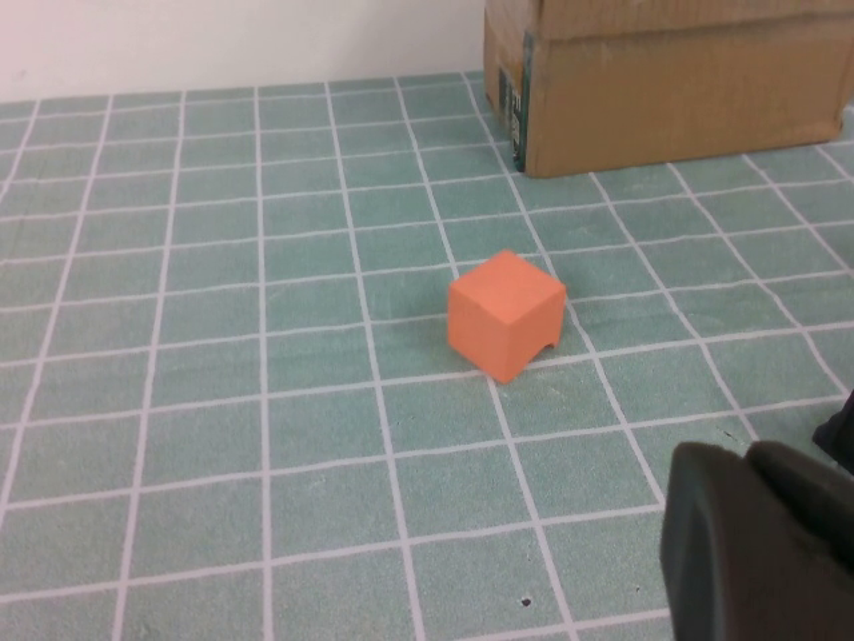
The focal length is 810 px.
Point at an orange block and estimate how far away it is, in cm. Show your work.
Position in the image: (505, 306)
Edge pixels: (457, 279), (548, 345)
Apparent size = √((548 - 457)² + (345 - 279)²) = 112 px
Physical size ≈ 5.0 cm
Depth = focal length · physical size / apparent size = 810 · 5.0 / 112 = 36.2 cm
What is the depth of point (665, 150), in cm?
47.4
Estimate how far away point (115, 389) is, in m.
0.349
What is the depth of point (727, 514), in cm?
8.7
